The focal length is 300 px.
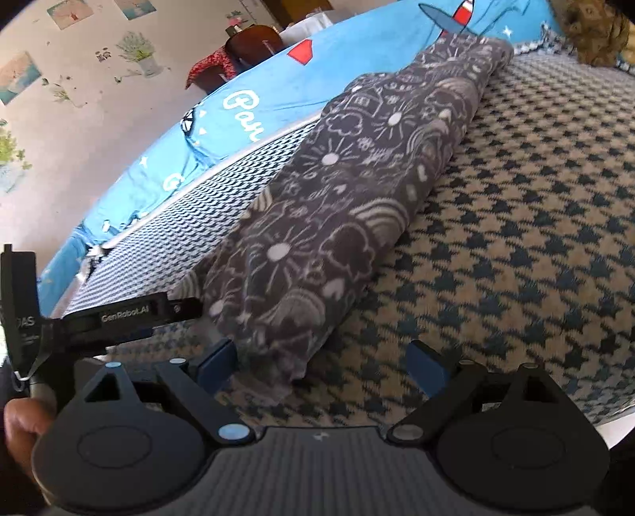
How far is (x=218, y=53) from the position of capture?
1.28 metres

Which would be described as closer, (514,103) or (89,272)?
(514,103)

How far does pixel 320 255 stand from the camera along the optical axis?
0.17m

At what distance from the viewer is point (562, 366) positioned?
0.10 m

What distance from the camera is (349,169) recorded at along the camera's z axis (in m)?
0.25

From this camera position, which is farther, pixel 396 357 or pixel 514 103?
pixel 514 103

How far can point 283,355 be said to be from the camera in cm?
15.3

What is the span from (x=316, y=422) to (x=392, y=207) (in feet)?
0.46

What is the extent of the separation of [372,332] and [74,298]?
1061 mm

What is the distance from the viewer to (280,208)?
24.0cm

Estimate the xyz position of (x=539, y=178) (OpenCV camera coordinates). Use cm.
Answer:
(15.4, -6.8, 15.7)

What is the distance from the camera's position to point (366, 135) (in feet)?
0.87

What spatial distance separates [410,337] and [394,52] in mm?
536

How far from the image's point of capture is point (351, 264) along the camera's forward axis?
0.550ft

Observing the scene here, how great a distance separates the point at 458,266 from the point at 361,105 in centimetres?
21.1

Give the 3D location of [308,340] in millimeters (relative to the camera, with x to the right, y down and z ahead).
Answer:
(-6, 35, 157)

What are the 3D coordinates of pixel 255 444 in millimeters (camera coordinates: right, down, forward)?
(-13, 34, 52)

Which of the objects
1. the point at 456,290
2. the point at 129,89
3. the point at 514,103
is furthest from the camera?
the point at 129,89

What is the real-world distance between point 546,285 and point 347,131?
0.23 metres

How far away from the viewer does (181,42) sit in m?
1.56

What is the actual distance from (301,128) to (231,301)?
443 mm

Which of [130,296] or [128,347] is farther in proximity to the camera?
[130,296]

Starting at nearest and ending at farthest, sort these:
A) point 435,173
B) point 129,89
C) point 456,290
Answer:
point 456,290
point 435,173
point 129,89
